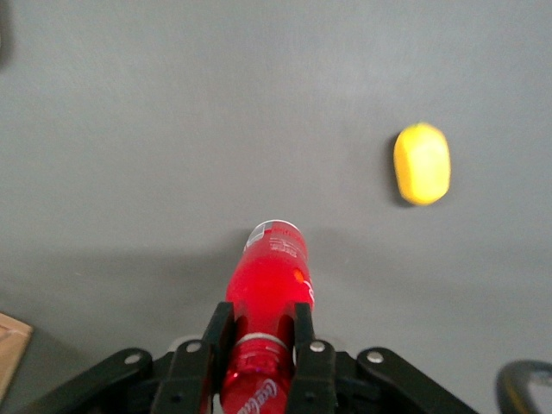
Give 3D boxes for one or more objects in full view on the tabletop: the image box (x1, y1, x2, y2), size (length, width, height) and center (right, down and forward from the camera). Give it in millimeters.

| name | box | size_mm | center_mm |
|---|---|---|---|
| yellow oval object | [393, 123, 451, 205] | [82, 49, 45] | [150, -46, 353] |

